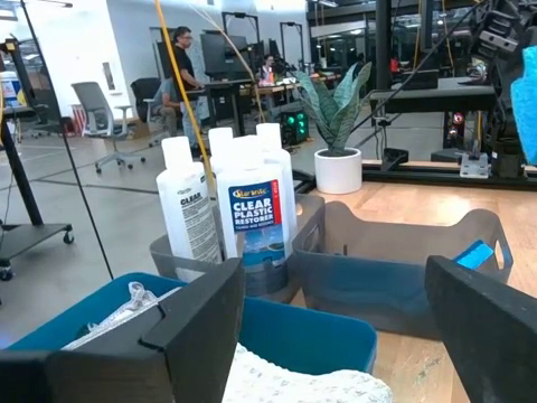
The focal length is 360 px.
Cam view up-or-down from the tool axis for the blue sponge located at 536,106 ... Up
TCP approach distance the grey bin located at 377,245 ... 30.9 cm
the white bottle located at 272,128 distance from lens ... 40.6 cm
the blue sponge located at 536,106 L-R distance from jaws ... 21.5 cm right
the blue sponge located at 536,106 depth estimate ... 34.3 cm
